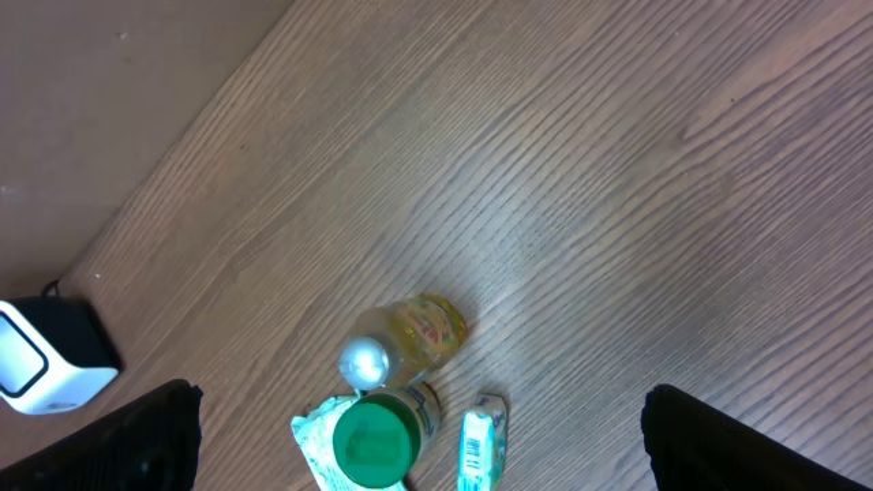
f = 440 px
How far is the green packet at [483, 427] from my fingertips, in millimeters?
Estimated at 275 mm.
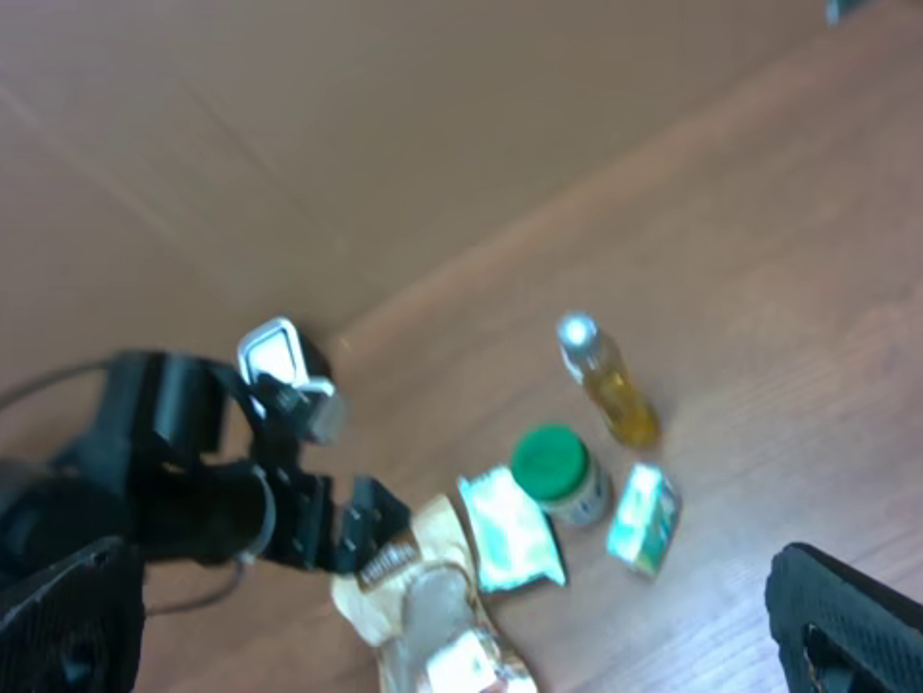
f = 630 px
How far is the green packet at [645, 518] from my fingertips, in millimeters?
Estimated at 438 mm.
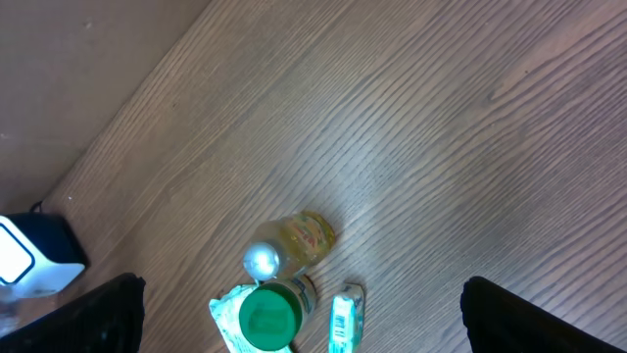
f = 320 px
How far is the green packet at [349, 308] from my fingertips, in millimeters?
Estimated at 275 mm.
